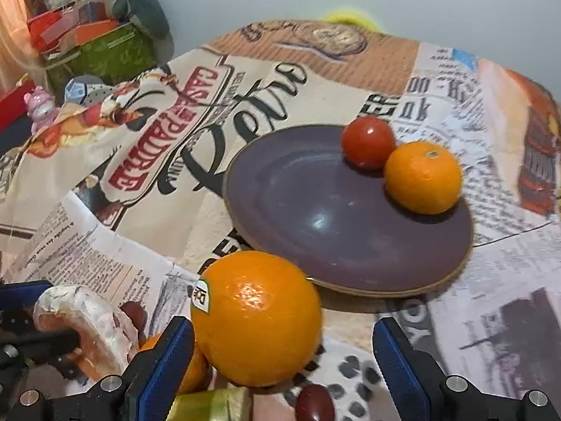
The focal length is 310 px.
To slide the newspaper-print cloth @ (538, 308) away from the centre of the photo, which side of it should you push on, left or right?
left
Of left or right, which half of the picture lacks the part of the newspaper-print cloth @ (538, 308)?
left
